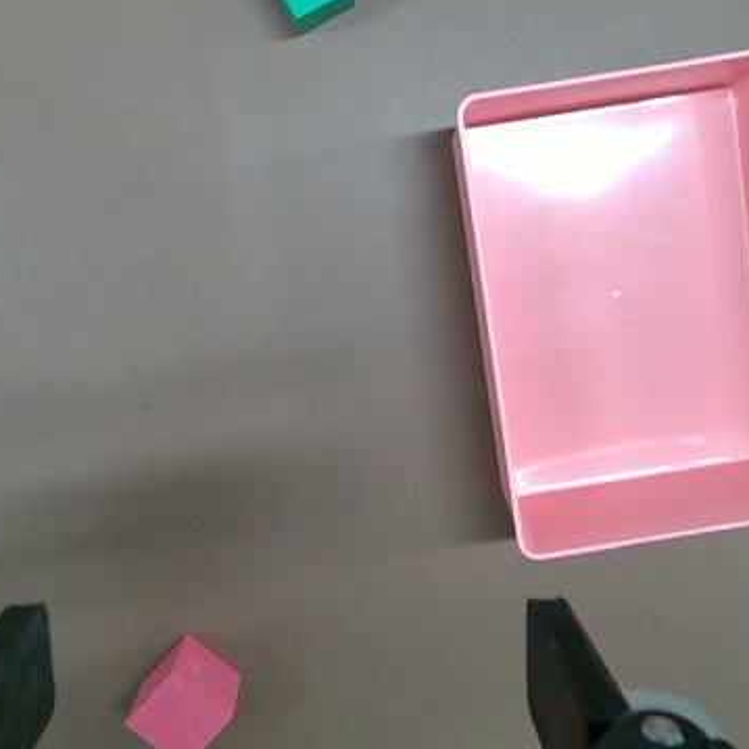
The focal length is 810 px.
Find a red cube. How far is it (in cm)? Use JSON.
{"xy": [182, 699], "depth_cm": 61.7}
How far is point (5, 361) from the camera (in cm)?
64.7
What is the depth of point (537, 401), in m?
0.651
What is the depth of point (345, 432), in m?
0.654
